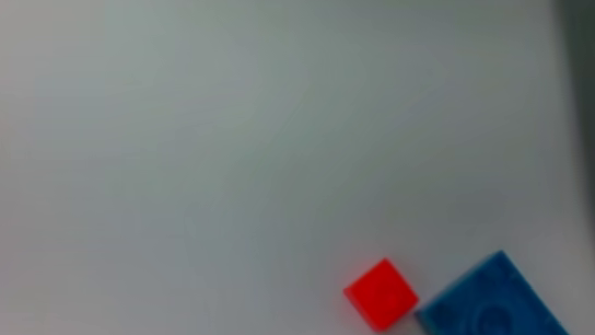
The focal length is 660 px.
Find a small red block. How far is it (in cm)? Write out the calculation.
Pixel: (382, 297)
Edges: (364, 273), (399, 318)
Size in the image = √((399 − 364)² + (318 − 273)²) = 57 px
Physical size ≈ 1.6 cm
Depth = focal length × physical size / size in the image = 660 × 1.6 / 57 = 18.5 cm
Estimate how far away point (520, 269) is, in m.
0.206
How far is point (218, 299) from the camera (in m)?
0.199
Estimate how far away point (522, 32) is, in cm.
23.1
